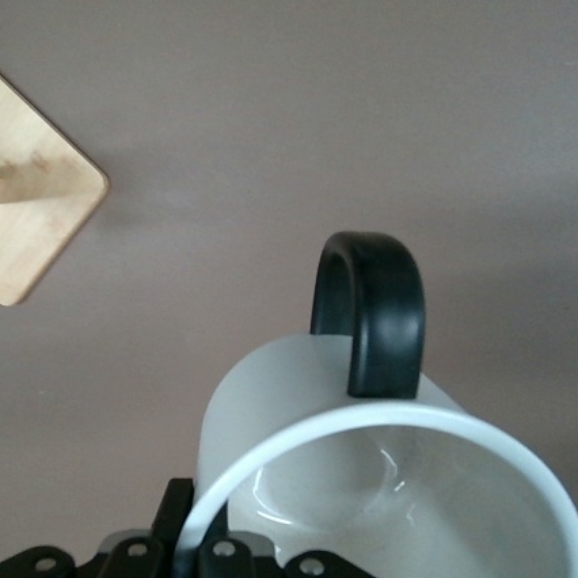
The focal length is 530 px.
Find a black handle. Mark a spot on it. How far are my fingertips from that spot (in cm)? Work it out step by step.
Where the fingertips would meet: at (195, 527), depth ≈ 16.4 cm
Black handle: at (369, 301), depth ≈ 11.9 cm
Ahead = object depth - fingertip depth = 11.9 - 16.4 = -4.5 cm
Right of the fingertips ≈ 4.2 cm
Down from the fingertips ≈ -6.8 cm
Distance = sqrt(ahead^2 + right^2 + down^2) = sqrt((-4.5)^2 + 4.2^2 + (-6.8)^2) = 9.2 cm
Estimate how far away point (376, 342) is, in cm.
11.7
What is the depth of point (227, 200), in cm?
45.8
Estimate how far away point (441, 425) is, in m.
0.11
